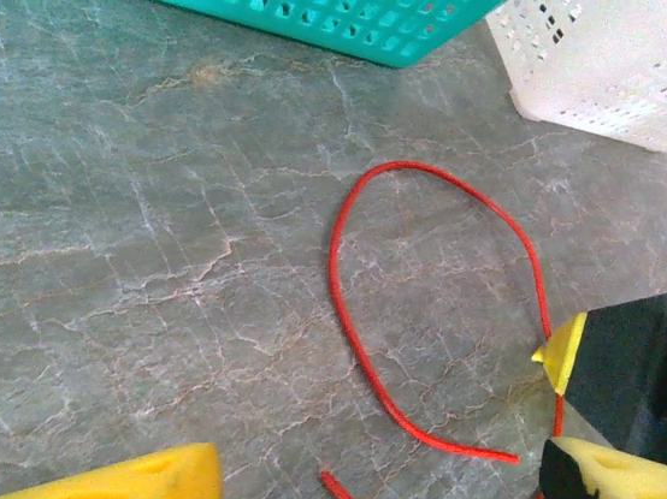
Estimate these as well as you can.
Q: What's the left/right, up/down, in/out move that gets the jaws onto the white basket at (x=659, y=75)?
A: Right by 14.3 cm, up by 6.6 cm, forward by 19.9 cm
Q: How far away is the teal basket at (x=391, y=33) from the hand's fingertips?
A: 19.0 cm
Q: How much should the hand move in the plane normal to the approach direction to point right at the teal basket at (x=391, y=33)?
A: Right by 0.4 cm, up by 8.4 cm
